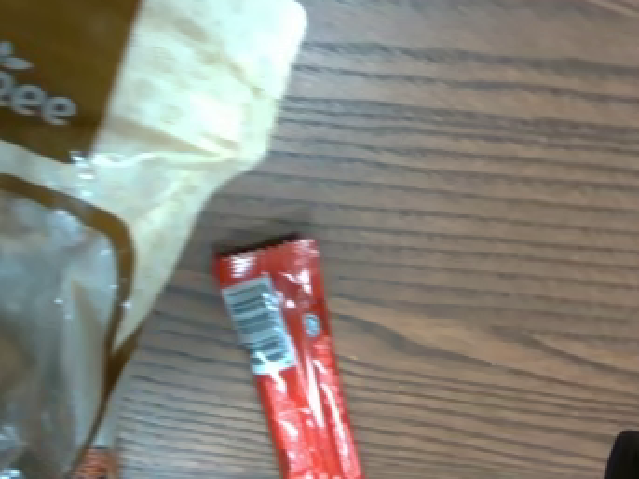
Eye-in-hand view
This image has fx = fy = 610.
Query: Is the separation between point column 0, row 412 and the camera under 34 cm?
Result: Yes.
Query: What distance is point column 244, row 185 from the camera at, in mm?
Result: Somewhere near 194 mm.
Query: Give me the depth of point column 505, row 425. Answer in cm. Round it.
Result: It's roughly 25 cm from the lens.
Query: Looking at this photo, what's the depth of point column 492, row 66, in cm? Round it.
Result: 21 cm.
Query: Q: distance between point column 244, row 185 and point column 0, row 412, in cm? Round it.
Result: approx 10 cm
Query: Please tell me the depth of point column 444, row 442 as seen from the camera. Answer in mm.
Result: Point column 444, row 442 sits about 242 mm away.
